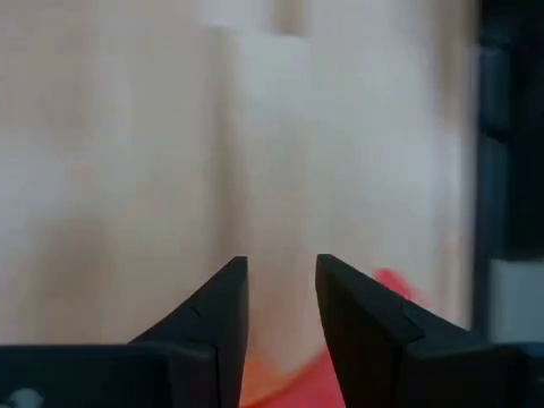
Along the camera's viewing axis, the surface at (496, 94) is 22.1 centimeters out.
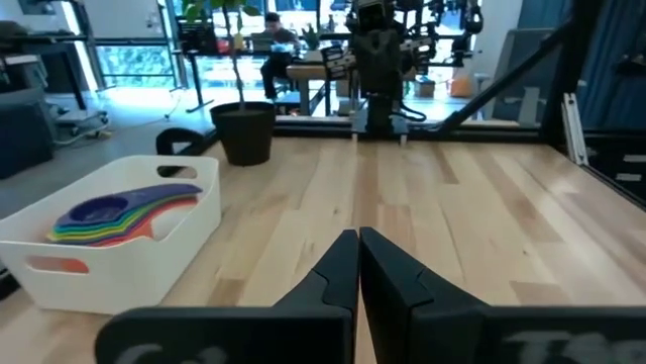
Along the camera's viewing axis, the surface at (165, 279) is 30.9 centimeters out.
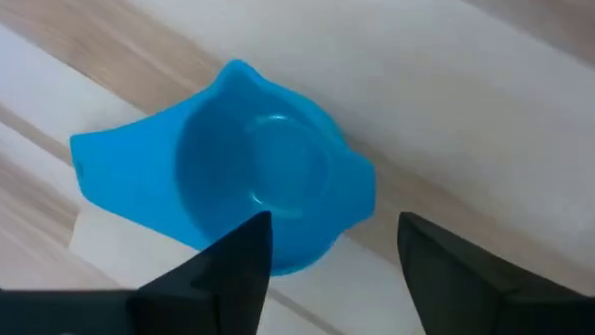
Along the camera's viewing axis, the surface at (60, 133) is 14.8 centimeters out.
